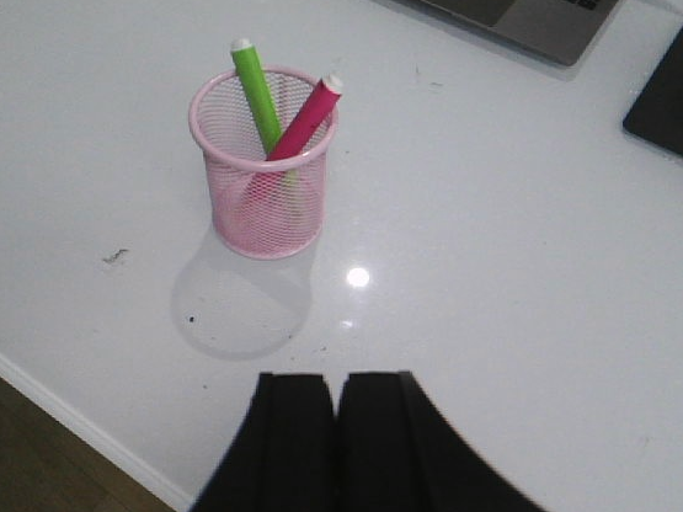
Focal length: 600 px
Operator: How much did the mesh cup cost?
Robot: I can't tell the cup's price from the photo.
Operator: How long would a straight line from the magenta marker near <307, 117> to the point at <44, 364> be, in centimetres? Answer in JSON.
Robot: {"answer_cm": 21.9}
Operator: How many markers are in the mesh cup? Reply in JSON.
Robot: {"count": 2}
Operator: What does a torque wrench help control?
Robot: How tightly a bolt is turned
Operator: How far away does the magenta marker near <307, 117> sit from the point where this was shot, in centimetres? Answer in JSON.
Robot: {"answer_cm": 36.2}
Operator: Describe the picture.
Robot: A pink mesh cup holding a green marker and a magenta marker stands on a shiny white table, with part of a laptop at the top edge and dark gripper fingers at the bottom.
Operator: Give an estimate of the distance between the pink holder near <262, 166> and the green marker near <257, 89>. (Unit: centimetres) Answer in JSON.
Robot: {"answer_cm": 6.2}
